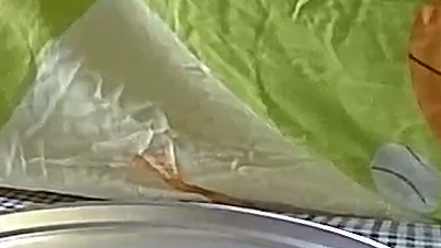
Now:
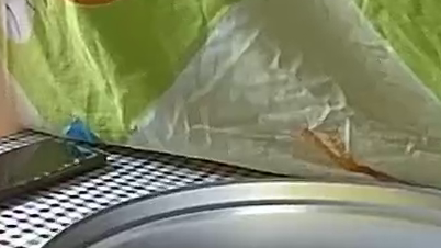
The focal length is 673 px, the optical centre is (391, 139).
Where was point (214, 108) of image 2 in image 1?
[49, 140]
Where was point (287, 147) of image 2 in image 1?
[121, 173]
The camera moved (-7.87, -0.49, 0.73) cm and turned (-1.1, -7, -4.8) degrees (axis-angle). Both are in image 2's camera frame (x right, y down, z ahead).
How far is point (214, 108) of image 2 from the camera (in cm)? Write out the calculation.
Match in image 1: (49, 140)
Lens distortion: too large to triangulate
Depth ≈ 54.5 cm
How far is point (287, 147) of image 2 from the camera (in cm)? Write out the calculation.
Match in image 1: (121, 173)
Lens distortion: too large to triangulate
Depth ≈ 55.7 cm
